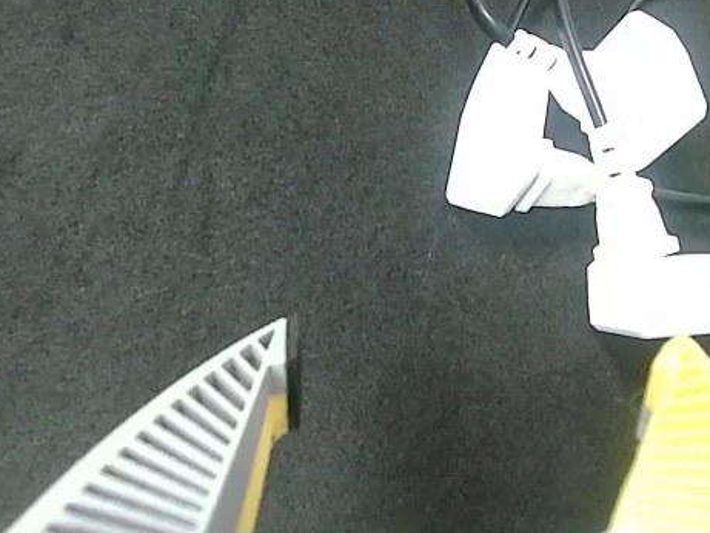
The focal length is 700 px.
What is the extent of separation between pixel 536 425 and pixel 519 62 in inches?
4.13

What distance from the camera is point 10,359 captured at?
0.628 ft

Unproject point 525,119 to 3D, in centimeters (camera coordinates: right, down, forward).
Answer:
(5.0, -4.3, 20.6)

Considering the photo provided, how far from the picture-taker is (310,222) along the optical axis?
21.6cm

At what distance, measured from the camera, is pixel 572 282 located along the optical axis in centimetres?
21.9

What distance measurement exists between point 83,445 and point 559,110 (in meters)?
0.177

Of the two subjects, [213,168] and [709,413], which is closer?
[709,413]

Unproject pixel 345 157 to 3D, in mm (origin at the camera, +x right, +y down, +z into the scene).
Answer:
(-3, -35, 227)

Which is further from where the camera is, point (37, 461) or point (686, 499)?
point (37, 461)

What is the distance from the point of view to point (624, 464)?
7.86 inches

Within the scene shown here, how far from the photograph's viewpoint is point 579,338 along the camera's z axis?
0.212 metres

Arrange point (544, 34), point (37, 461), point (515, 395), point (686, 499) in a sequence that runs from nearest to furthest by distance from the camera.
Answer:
point (686, 499), point (37, 461), point (515, 395), point (544, 34)

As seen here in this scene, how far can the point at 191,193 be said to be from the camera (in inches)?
8.49

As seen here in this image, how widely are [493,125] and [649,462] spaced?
12.9cm

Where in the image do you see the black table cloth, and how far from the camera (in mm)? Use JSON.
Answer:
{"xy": [83, 99], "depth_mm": 224}

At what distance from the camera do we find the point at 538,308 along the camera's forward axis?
0.702 ft

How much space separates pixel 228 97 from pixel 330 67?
37 millimetres

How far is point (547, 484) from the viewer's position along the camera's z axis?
0.641 feet
